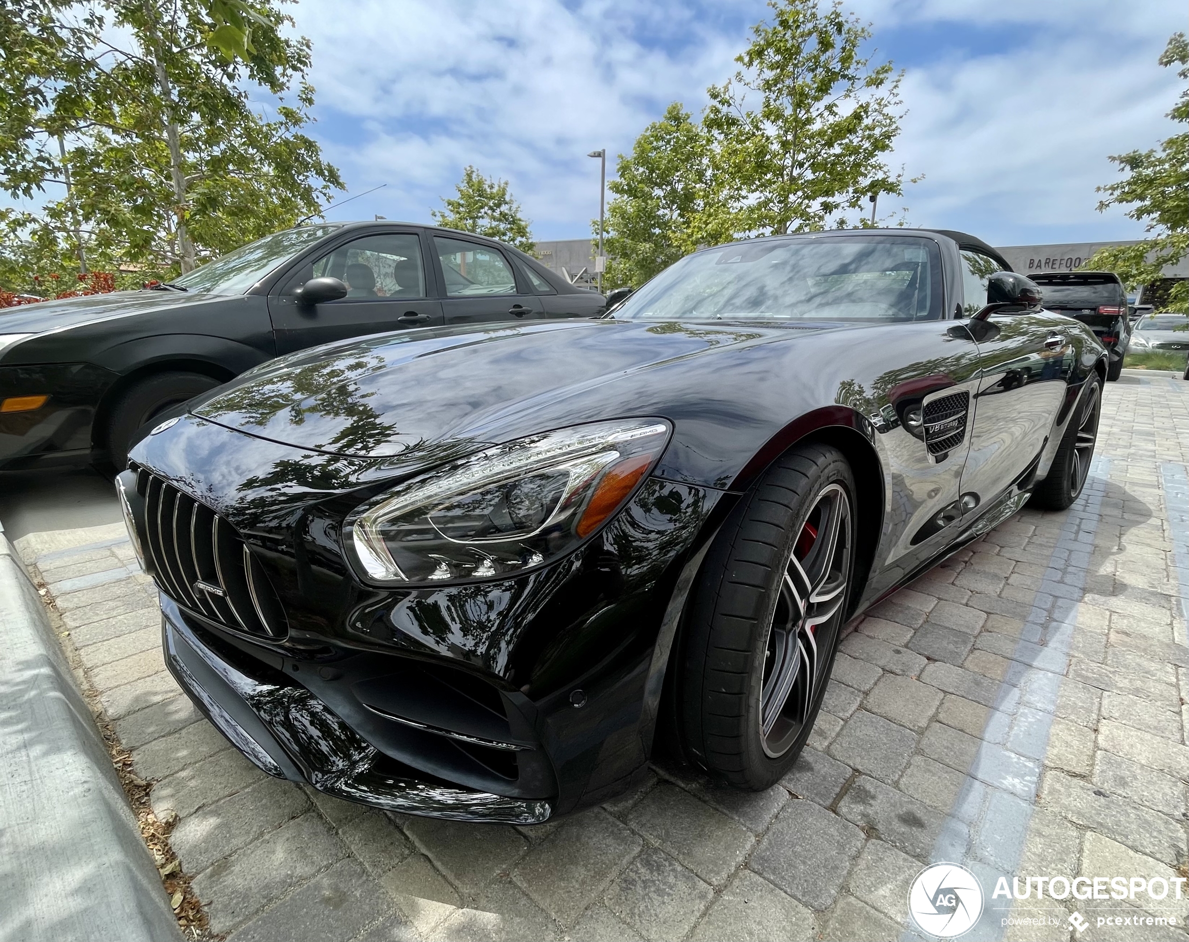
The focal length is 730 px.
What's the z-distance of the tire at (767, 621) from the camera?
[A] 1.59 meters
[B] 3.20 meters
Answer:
A
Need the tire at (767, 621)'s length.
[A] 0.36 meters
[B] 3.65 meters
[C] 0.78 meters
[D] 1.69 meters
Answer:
C
